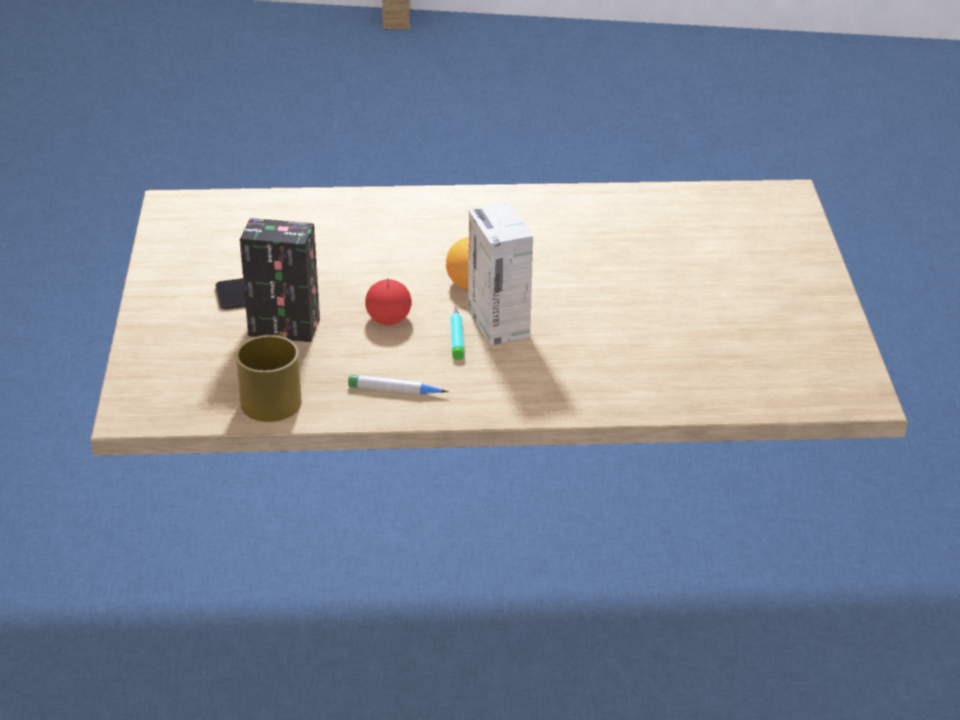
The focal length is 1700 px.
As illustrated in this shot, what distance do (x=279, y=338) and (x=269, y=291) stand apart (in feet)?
0.371

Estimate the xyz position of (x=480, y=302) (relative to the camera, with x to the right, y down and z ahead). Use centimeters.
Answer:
(0.1, -8.1, 238.5)

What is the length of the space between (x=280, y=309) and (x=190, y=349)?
0.456 feet

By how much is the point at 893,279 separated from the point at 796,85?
963 mm

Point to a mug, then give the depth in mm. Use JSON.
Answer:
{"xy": [269, 378], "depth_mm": 2200}

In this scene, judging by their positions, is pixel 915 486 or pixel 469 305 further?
pixel 915 486

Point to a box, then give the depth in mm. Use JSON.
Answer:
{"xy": [500, 273], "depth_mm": 2316}

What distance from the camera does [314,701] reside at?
2862 millimetres

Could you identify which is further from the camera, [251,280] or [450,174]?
[450,174]

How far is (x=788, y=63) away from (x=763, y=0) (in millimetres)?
245

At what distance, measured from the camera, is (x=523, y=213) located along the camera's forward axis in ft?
8.754

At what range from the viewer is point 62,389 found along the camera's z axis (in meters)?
3.550

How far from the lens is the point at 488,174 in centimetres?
427.6

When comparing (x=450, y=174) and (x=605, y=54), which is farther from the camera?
(x=605, y=54)

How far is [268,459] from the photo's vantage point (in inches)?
132.74

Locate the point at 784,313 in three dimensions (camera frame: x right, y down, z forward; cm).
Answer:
(44.0, -6.7, 245.3)

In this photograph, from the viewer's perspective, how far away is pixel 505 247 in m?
2.294

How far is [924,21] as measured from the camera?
4.894 meters

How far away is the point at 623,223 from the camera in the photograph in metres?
2.647
